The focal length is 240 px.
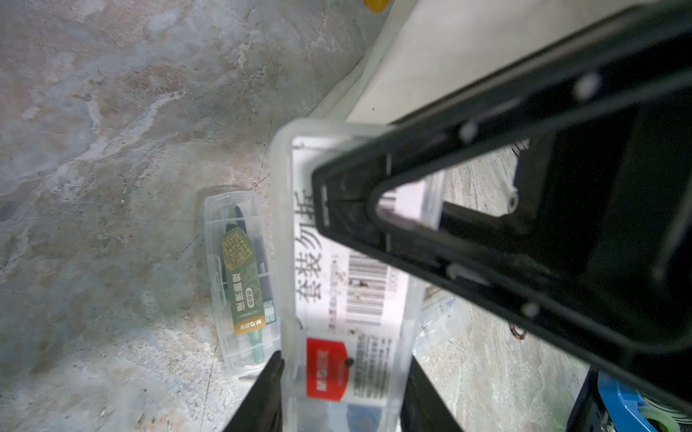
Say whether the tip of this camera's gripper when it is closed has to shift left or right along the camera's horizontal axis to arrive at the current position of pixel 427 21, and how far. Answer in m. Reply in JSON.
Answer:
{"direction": "right", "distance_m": 0.058}

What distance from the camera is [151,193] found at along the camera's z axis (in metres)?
0.182

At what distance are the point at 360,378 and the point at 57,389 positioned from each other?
0.597ft

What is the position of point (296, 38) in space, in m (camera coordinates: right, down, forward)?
(-0.055, -0.207, 0.294)

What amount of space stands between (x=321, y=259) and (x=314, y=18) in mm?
364

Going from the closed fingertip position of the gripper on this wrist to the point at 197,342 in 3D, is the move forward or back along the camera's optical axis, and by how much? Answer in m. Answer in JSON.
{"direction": "forward", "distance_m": 0.075}

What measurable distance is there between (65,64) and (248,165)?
13.9 cm

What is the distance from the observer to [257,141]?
23.4 cm

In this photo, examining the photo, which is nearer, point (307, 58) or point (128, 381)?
point (128, 381)

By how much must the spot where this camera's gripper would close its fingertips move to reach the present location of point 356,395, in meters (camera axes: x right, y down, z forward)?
(0.004, 0.000, -0.021)

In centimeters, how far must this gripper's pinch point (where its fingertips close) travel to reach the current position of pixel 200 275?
13.8

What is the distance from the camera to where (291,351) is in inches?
2.85

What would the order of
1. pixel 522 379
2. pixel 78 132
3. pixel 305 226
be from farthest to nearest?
1. pixel 522 379
2. pixel 78 132
3. pixel 305 226

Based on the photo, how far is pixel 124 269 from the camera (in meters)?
0.163

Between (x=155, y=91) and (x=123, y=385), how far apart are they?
204 millimetres

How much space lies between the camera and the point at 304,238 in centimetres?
6.2

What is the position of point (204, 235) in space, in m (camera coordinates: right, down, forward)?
(-0.108, 0.011, 0.191)

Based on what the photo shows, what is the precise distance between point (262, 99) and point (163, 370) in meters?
0.229

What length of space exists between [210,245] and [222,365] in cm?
8.3

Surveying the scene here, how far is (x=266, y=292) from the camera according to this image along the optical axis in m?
0.201

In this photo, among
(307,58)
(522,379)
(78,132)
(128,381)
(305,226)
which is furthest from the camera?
(522,379)

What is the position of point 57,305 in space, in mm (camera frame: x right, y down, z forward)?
(-169, 47, 144)

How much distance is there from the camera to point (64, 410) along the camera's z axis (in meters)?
0.134

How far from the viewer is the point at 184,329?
16.9 centimetres

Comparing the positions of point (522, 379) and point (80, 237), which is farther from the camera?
point (522, 379)

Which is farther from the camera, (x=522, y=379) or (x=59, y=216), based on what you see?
(x=522, y=379)

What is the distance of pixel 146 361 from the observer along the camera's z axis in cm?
15.5
